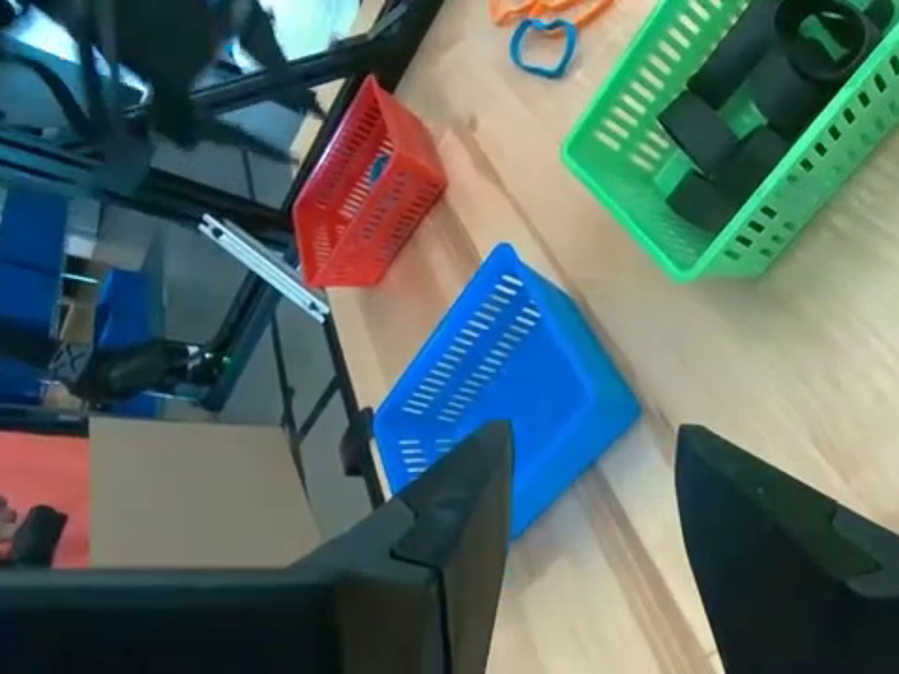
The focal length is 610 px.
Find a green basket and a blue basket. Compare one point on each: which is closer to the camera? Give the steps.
Green basket: at (624, 158), depth ≈ 30.7 cm
Blue basket: at (512, 364), depth ≈ 37.4 cm
Depths: 30.7 < 37.4
Answer: green basket
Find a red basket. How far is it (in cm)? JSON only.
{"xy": [349, 251], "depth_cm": 48.1}
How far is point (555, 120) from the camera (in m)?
0.397
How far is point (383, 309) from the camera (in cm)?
51.6
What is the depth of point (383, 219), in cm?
47.1
